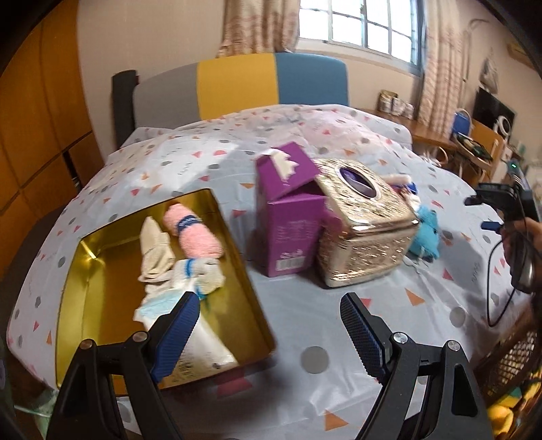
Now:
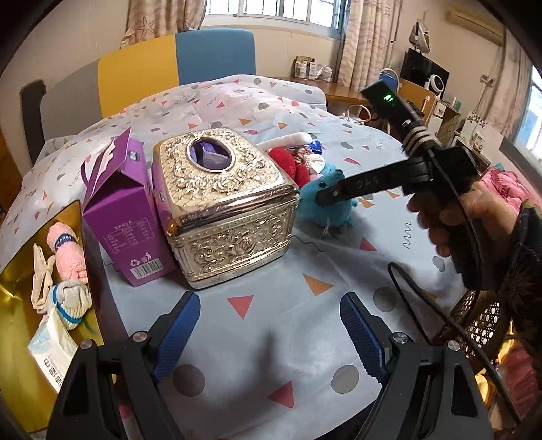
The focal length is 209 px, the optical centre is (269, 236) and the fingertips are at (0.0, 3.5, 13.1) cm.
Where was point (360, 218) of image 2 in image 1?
[443, 252]
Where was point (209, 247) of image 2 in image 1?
[361, 253]
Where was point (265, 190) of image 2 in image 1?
[404, 219]
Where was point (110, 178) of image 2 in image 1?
[306, 182]
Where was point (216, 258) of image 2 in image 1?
[359, 263]
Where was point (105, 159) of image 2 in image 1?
[283, 164]
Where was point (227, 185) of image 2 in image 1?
[382, 211]
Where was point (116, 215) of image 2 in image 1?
[297, 212]
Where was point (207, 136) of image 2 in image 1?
[348, 165]
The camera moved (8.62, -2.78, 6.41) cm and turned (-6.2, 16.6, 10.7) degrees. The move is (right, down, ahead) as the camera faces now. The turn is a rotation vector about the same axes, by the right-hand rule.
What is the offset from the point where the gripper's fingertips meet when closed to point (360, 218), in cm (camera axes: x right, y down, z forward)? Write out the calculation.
In image 1: (443, 252)
Lens distortion: too large to triangulate
Depth by eye ≈ 30.1 cm
Right of the camera ≈ 14.2 cm
Down from the camera ≈ -2.9 cm
From the fingertips = (right, down, depth) - fingertips = (14.2, -2.9, 30.1) - (0.0, 3.5, 13.1) = (14.2, -6.4, 17.0) cm
Would closing now pinch that exact spot? no
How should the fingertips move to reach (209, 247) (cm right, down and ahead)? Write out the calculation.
In image 1: (361, 253)
Lens distortion: too large to triangulate
Depth by eye ≈ 16.9 cm
Right of the camera = (x - centre x) · depth / focal length = (209 - 269) · 16.9 / 209 = -4.9 cm
Down from the camera = (y - centre y) · depth / focal length = (247 - 236) · 16.9 / 209 = 0.9 cm
From the fingertips = (right, down, depth) - fingertips = (-4.9, 0.9, 16.9) - (0.0, 3.5, 13.1) = (-4.9, -2.6, 3.8) cm
Would closing now pinch that exact spot? no
